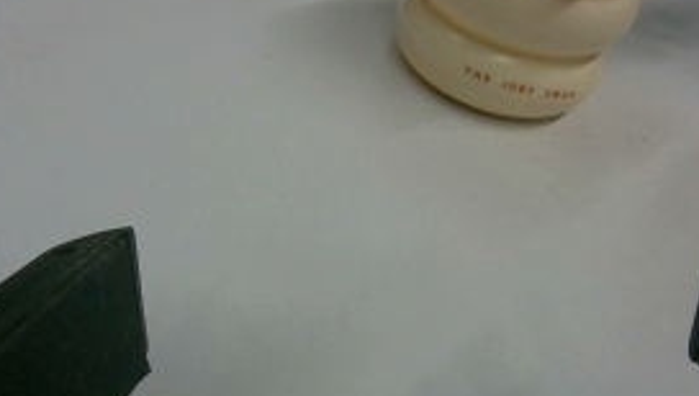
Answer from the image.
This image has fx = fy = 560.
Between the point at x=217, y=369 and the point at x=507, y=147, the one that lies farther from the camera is the point at x=507, y=147.
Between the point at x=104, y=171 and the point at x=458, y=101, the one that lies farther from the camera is the point at x=458, y=101.
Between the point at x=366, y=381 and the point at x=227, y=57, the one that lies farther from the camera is the point at x=227, y=57.
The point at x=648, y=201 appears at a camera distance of 239 mm.
